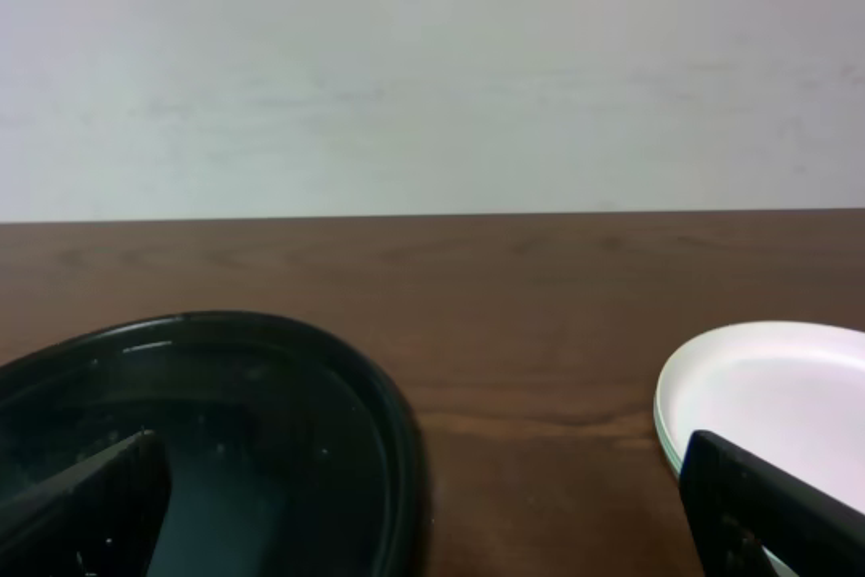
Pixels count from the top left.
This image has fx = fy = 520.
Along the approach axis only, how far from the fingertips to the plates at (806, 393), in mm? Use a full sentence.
Depth-wise, along the approach, the plates at (806, 393) lies in front of the fingers by 188 millimetres.
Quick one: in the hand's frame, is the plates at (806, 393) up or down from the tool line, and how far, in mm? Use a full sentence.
In the tool frame, the vertical correction needed to align with the plates at (806, 393) is 118 millimetres down.
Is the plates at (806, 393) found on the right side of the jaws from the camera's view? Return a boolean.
True
